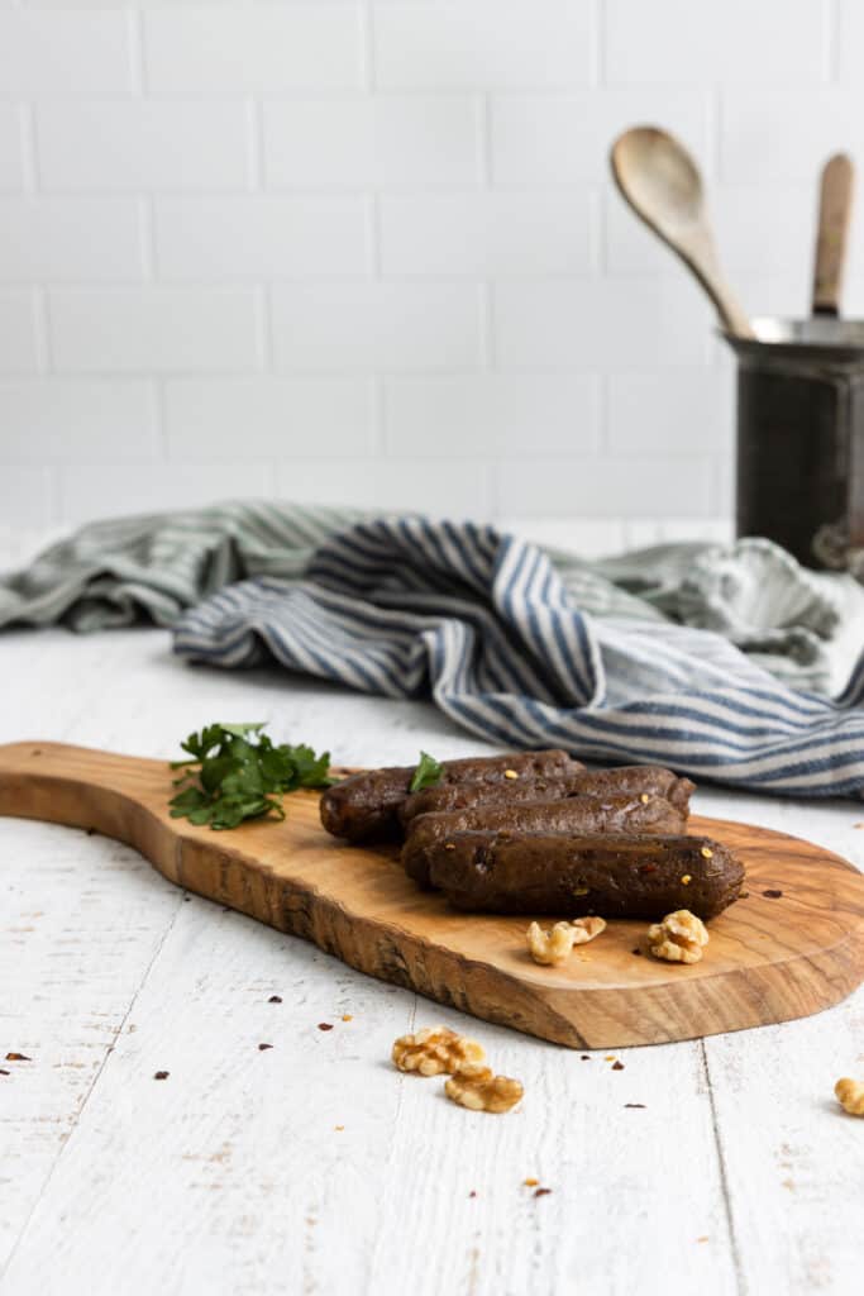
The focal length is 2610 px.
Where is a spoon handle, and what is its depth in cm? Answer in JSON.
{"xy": [831, 233], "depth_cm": 150.1}
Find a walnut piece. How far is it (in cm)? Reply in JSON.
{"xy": [434, 1051], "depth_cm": 80.4}
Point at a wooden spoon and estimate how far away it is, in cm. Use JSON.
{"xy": [676, 209], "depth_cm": 149.6}
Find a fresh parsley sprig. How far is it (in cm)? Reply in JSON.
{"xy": [240, 775], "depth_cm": 96.0}
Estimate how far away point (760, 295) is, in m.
1.640
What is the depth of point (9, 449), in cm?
169.0
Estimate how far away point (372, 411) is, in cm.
167.2
